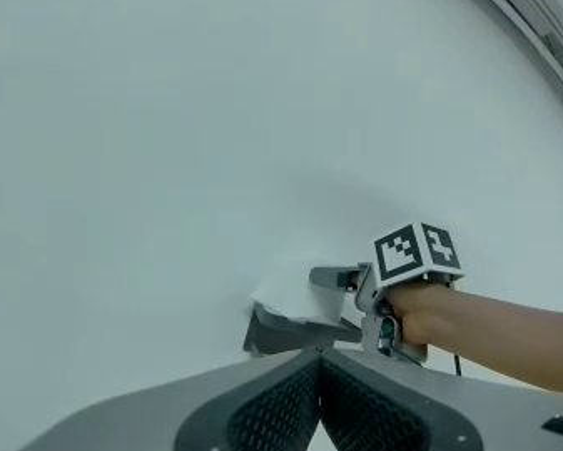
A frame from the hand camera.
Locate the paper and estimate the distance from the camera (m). x=276, y=309, 0.364 m
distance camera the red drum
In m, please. No red drum in this image
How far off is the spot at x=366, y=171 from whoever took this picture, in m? 0.495
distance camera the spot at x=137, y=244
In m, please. 0.384
